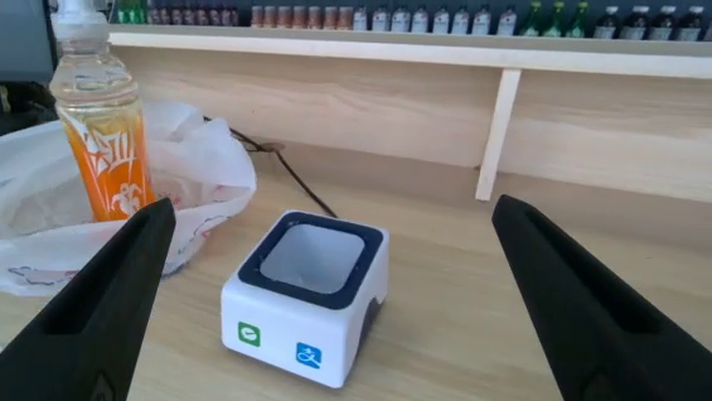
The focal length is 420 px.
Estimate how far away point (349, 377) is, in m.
0.294
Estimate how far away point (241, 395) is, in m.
0.283
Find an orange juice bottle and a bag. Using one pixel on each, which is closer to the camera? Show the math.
Orange juice bottle: at (95, 87), depth ≈ 33.5 cm
Bag: at (1, 228), depth ≈ 45.7 cm
Depths: 33.5 < 45.7
Closer to the camera: orange juice bottle
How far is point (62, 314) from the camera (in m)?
0.078
